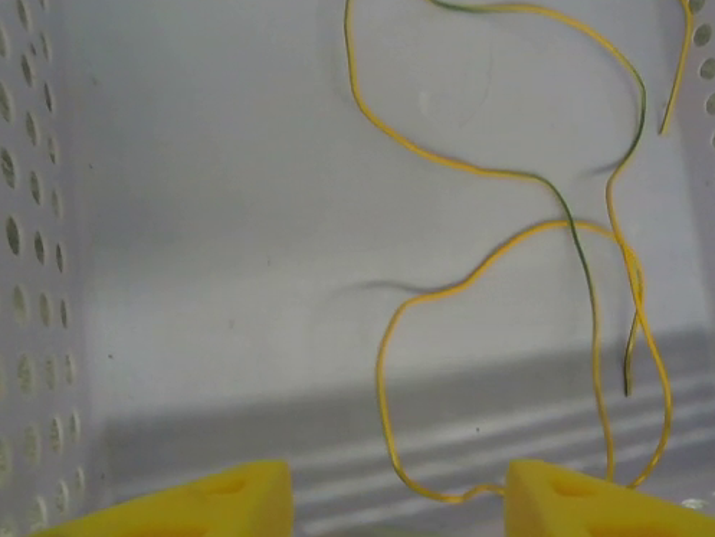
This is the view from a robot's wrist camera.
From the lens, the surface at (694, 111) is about 0.228m away.
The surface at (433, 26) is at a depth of 0.213m.
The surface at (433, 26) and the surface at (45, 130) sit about 0.138m from each other.
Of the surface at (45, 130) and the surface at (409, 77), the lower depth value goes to the surface at (45, 130).
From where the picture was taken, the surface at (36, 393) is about 0.126m away.
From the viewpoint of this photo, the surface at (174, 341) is 0.175m away.
